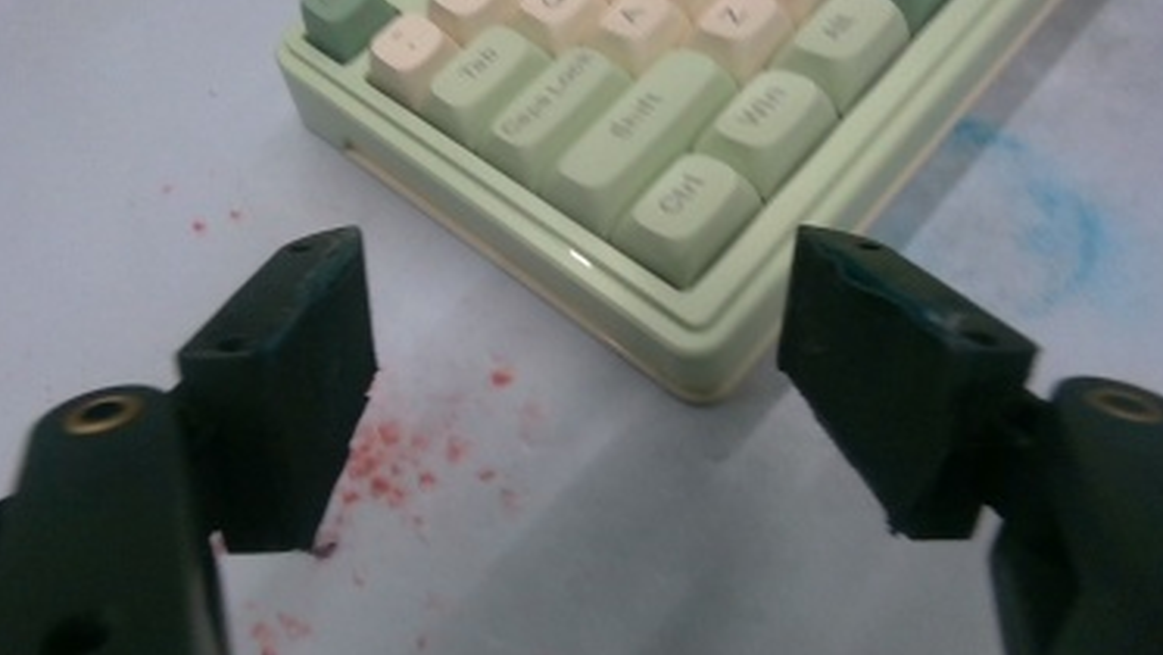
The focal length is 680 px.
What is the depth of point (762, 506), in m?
0.119
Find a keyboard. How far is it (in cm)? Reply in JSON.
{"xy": [631, 107], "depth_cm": 13.0}
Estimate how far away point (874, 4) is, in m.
0.127
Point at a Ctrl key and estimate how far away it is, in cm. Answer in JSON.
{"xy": [690, 213], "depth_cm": 11.7}
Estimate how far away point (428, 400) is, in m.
0.147
